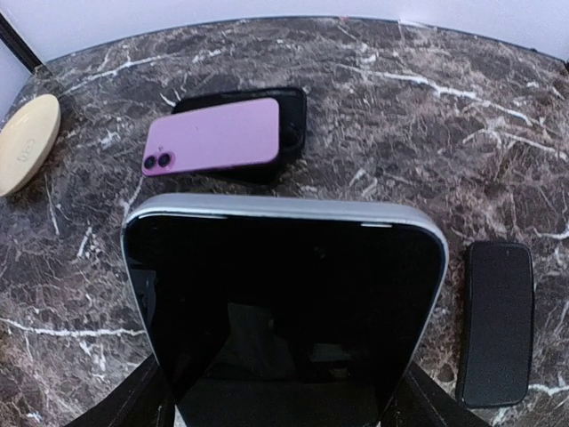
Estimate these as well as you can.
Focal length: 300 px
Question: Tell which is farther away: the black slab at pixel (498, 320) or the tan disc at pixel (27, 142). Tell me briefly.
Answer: The tan disc is the more distant one.

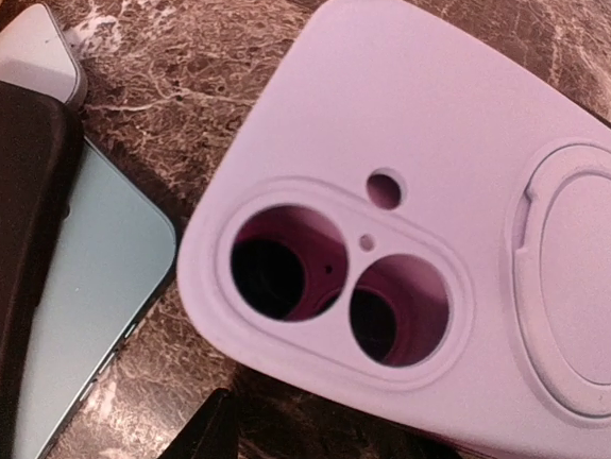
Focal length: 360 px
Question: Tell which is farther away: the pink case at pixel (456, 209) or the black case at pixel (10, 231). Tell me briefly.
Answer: The black case is the more distant one.

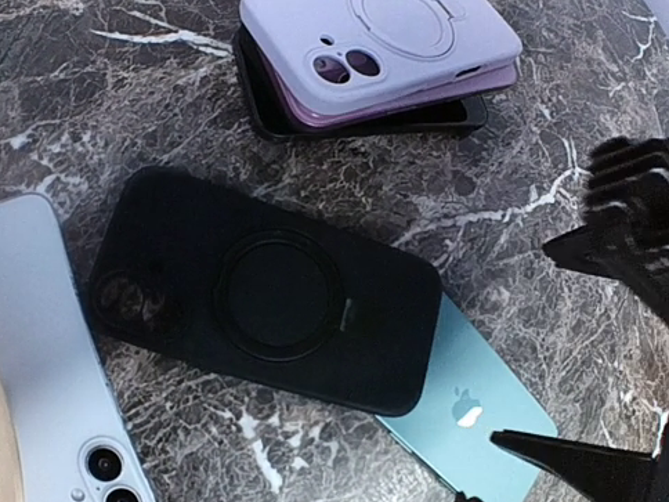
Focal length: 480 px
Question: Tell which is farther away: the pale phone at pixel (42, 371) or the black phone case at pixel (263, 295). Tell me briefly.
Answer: The black phone case is the more distant one.

